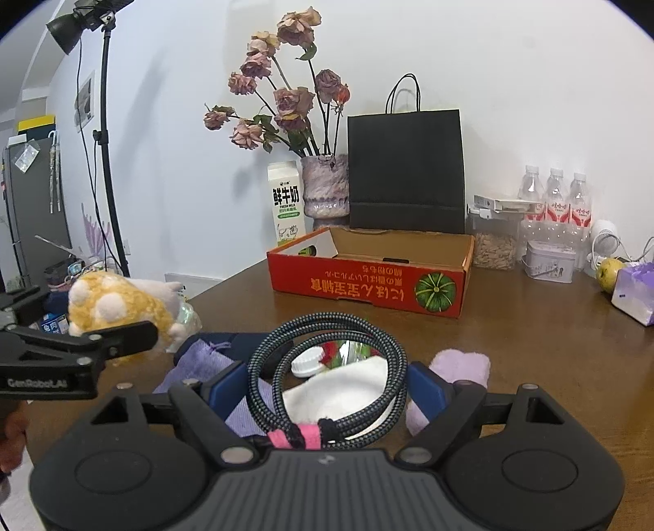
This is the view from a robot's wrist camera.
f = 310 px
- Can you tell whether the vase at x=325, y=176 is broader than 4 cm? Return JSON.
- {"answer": true}
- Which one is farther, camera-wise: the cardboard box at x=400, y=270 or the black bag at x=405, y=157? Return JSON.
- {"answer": "black bag"}
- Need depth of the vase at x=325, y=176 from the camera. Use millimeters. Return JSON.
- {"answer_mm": 647}
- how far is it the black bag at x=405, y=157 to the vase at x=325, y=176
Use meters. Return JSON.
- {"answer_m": 0.183}
